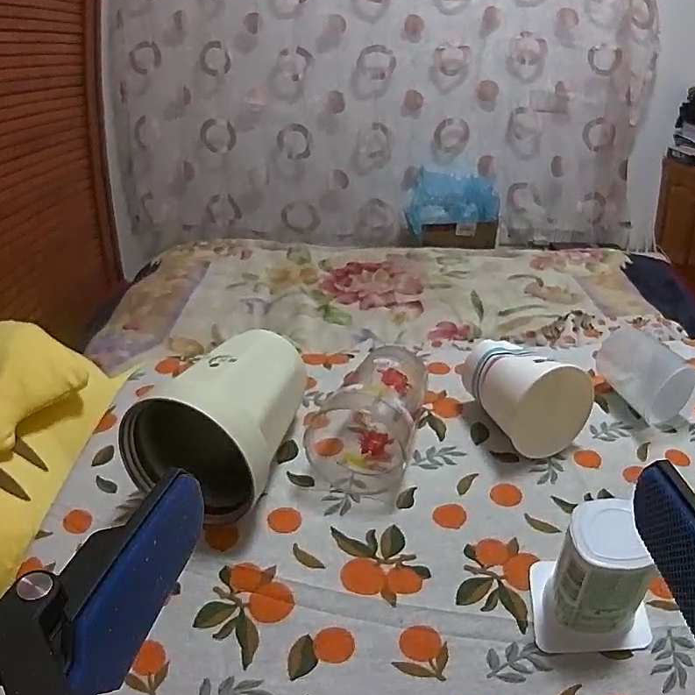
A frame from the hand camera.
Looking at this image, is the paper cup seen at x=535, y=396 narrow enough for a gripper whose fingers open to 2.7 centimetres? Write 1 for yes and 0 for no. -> 0
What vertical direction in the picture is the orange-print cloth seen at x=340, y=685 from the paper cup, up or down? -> down
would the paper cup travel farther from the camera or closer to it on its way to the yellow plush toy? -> farther
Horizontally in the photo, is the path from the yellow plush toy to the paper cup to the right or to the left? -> right
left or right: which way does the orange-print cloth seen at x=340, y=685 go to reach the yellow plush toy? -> left
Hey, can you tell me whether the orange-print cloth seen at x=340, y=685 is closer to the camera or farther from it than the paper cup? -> closer
